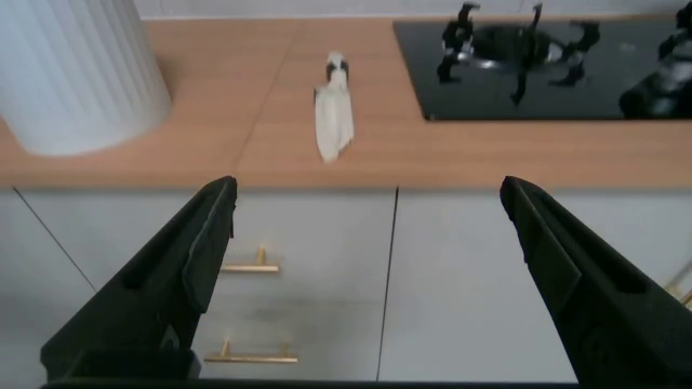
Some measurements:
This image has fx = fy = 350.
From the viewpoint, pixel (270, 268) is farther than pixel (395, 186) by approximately 7.4 cm.
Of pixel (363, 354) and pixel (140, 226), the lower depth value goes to pixel (140, 226).
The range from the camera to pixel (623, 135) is 37.7 cm.
